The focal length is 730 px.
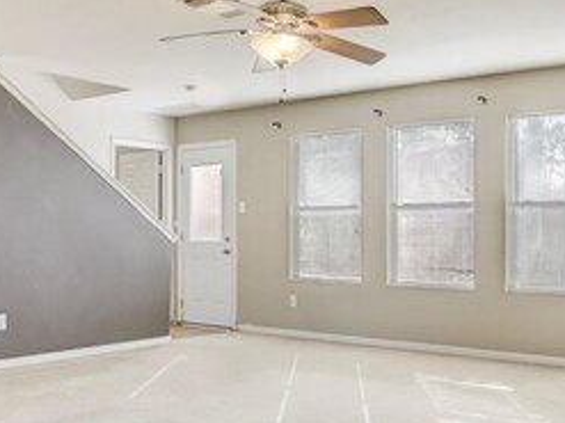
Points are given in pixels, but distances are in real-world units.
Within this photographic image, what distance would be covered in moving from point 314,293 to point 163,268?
1.55 metres

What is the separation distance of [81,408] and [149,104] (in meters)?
4.08

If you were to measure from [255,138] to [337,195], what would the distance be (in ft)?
4.11

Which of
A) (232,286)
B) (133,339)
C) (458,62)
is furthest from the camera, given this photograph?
(232,286)

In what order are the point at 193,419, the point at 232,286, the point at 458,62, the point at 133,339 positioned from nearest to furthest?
1. the point at 193,419
2. the point at 458,62
3. the point at 133,339
4. the point at 232,286

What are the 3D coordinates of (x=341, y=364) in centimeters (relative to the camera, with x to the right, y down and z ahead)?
(50, 128, 597)

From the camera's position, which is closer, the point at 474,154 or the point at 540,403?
the point at 540,403

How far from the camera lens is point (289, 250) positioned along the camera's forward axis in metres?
7.68

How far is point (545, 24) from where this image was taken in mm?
4733

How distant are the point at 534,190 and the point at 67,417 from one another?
13.2 ft

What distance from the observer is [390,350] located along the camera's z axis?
21.8 ft

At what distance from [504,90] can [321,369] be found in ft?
9.22

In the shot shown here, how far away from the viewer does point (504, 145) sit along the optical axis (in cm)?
615

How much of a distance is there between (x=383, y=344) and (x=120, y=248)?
2.63 meters

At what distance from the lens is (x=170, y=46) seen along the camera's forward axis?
548cm

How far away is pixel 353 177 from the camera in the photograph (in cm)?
725

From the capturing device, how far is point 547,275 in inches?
234

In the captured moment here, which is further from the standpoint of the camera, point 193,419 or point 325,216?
point 325,216

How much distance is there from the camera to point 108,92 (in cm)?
738

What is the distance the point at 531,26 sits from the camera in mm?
4783

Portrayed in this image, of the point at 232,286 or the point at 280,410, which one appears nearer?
the point at 280,410

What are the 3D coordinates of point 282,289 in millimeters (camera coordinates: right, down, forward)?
(10, 838, 7739)

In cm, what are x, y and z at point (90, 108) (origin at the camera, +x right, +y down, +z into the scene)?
(-204, -109, 794)
